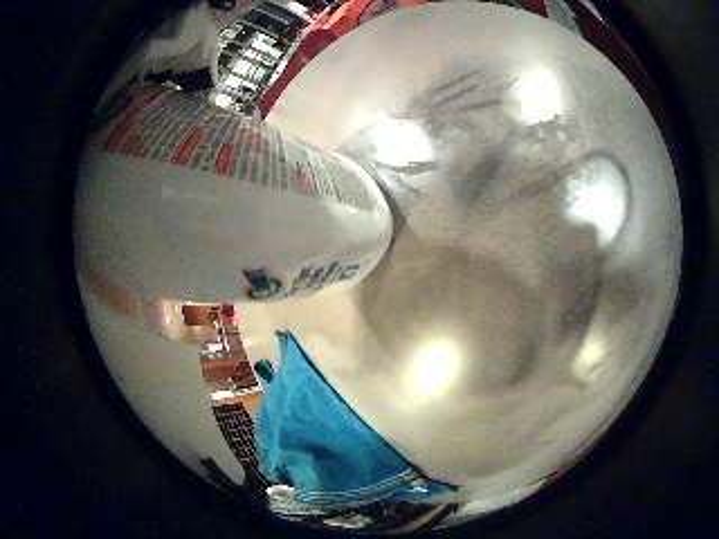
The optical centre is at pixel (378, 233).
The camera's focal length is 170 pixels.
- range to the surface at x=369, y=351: 9.6 cm.
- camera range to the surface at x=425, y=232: 8.3 cm.
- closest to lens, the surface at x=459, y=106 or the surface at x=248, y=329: The surface at x=459, y=106.
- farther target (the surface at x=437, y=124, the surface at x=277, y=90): The surface at x=277, y=90.
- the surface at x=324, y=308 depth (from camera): 12.8 cm.
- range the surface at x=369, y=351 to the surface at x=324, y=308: 5.3 cm.
